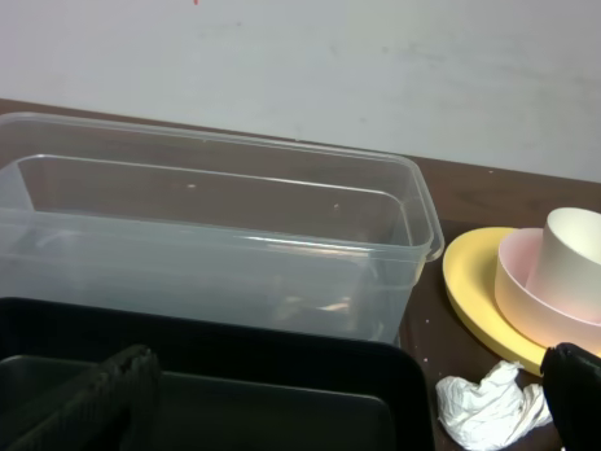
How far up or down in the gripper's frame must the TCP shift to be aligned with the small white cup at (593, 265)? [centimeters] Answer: Down 7.9 cm
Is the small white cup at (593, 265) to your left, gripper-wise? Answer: No
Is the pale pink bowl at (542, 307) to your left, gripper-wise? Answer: No
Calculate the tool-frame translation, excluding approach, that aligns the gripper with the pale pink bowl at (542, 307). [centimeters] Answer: Right 13.7 cm / down 11.7 cm
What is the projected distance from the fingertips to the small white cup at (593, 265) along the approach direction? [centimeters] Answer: 16.8 cm
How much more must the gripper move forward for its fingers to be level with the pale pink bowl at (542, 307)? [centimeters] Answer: 17.1 cm
